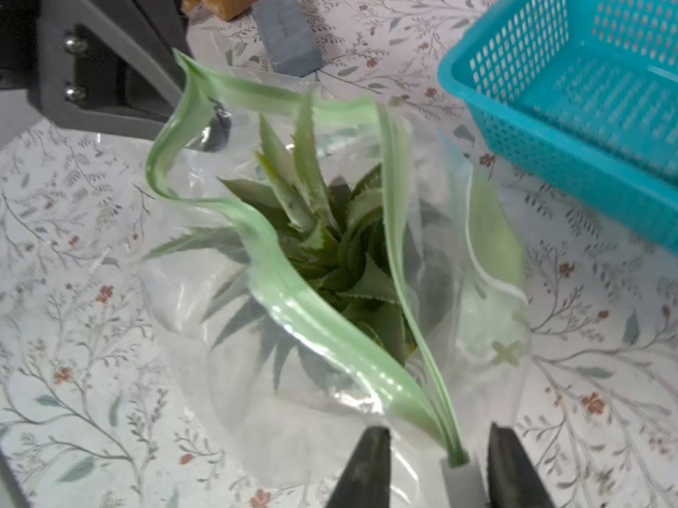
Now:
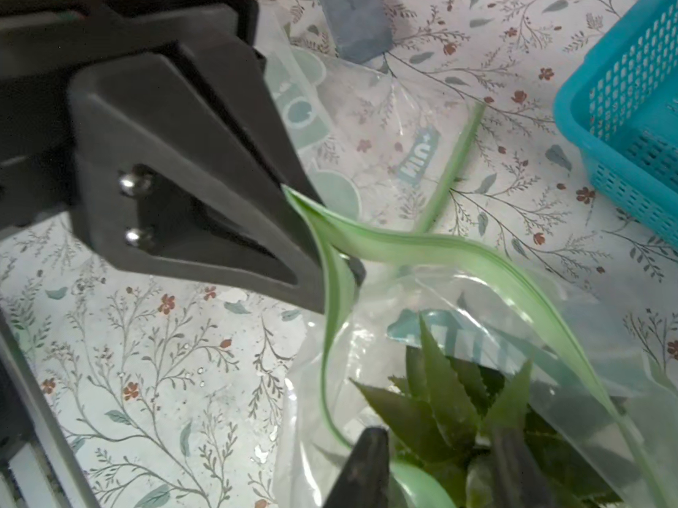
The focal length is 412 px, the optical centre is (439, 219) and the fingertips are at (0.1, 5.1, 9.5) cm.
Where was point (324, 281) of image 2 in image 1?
[182, 97]
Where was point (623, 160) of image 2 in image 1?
[505, 108]
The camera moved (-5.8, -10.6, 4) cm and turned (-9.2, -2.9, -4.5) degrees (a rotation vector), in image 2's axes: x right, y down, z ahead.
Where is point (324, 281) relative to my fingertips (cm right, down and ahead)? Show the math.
Same point in image 1: (182, 97)
Lens distortion: small
Corrected for the turn = (182, 97) rotated by (9.2, 2.9, 4.5) degrees = (207, 6)
Shift in y = 6 - 281 = -275 px
Pixels from centre = 6 - 219 = -213 px
Depth = (focal length × move down - pixels from centre × move ahead) / shift = (412 × (-10.6) - (-213) × 4) / (-275) = (-4367.2 - (-852)) / (-275) = -3515.2 / (-275) = 12.8 cm
Right of the camera = (x - centre x) × depth / focal length = (324 - 439) × 12.8 / 412 = -3.6 cm
Down from the camera = (y - centre y) × depth / focal length = (281 - 219) × 12.8 / 412 = 1.9 cm
From the fingertips = (right, down, depth) - fingertips = (-3.6, 1.9, 12.8) - (0.1, 5.1, 9.5) = (-3.7, -3.2, 3.3) cm
Between the fingers? no
